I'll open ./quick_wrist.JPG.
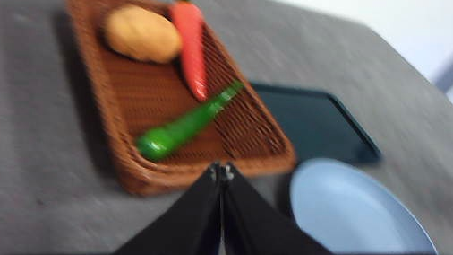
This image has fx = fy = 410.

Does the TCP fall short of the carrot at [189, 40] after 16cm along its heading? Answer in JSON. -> {"answer": true}
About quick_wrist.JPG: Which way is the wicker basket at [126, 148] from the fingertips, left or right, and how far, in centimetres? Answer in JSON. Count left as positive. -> {"left_cm": 7.5}
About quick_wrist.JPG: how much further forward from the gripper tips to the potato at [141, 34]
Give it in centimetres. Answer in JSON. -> {"answer_cm": 35.3}
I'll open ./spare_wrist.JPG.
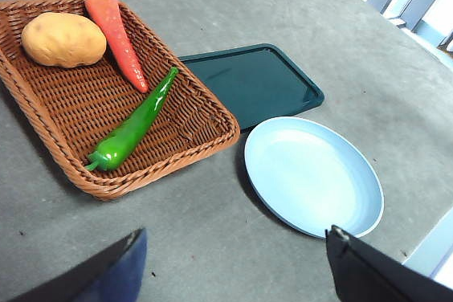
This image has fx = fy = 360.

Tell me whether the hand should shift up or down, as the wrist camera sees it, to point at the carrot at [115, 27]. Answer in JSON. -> {"answer": "up"}
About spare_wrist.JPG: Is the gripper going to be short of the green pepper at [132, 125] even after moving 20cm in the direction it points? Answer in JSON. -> {"answer": true}
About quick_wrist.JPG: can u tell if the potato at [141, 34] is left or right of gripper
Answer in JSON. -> {"answer": "left"}
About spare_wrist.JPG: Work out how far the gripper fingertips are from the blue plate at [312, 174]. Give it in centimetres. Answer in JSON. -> {"answer_cm": 39.0}
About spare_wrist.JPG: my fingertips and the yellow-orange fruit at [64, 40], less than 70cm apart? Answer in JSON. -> {"answer": true}
